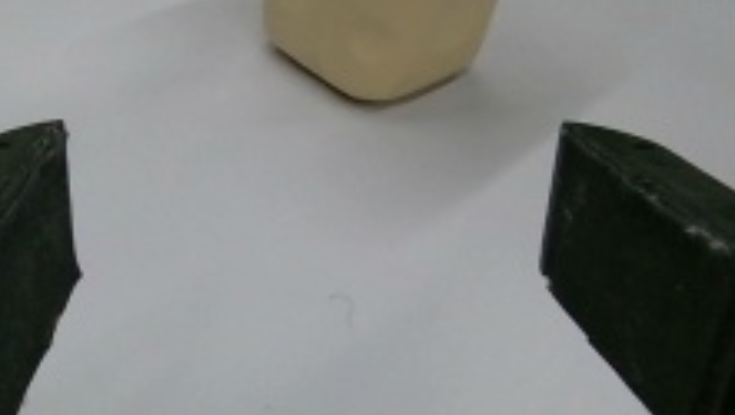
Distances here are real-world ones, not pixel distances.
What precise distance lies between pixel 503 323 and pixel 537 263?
3.3 centimetres

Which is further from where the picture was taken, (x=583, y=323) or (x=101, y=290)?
(x=101, y=290)

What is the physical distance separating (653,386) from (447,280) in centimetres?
15.4

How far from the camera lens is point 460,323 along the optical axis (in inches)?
9.18

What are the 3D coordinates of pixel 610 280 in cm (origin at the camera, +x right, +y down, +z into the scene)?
(3.1, 0.9, 9.9)

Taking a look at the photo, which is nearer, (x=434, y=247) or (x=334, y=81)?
(x=434, y=247)

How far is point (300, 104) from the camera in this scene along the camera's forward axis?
0.307 m

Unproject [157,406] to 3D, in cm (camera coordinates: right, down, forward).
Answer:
(-5.6, 5.4, 19.1)

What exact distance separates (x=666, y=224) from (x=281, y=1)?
248 mm

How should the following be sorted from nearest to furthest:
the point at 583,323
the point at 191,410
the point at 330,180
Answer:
1. the point at 583,323
2. the point at 191,410
3. the point at 330,180

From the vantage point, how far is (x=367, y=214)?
0.864 feet

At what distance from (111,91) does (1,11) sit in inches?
3.50

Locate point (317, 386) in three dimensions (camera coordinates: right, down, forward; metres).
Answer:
(-0.015, 0.050, 0.206)

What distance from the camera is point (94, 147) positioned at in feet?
0.863

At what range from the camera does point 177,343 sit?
0.206m

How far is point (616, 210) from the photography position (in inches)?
3.79

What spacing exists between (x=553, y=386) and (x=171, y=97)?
7.19 inches

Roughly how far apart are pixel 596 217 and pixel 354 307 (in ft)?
0.450

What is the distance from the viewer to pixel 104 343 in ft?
0.661

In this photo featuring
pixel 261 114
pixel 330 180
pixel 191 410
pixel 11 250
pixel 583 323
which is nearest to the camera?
pixel 11 250

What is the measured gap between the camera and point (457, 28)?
0.305m

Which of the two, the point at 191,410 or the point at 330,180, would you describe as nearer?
the point at 191,410

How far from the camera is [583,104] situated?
34.4cm
